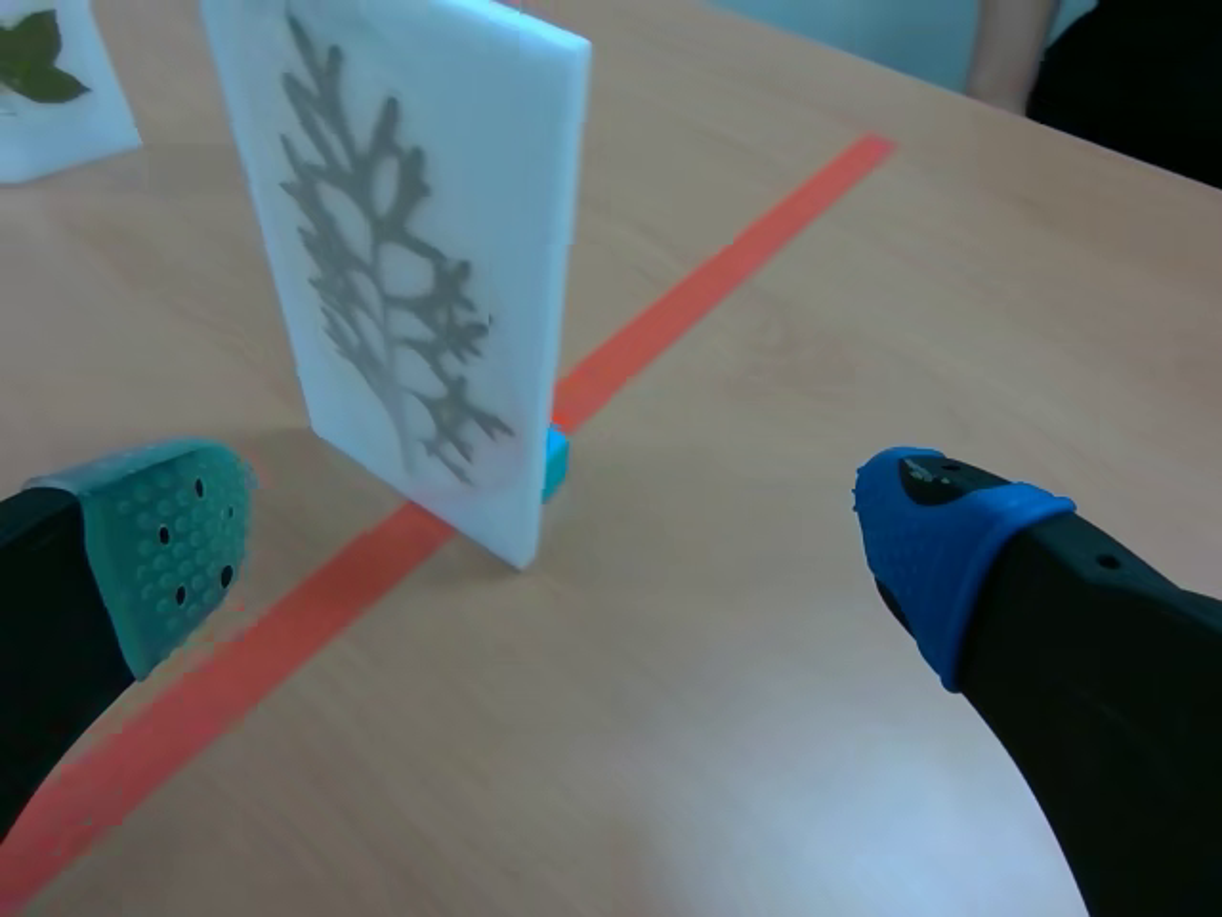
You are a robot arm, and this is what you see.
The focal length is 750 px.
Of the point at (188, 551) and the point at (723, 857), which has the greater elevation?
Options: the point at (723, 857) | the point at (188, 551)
the point at (188, 551)
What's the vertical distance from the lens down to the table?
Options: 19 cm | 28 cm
19 cm
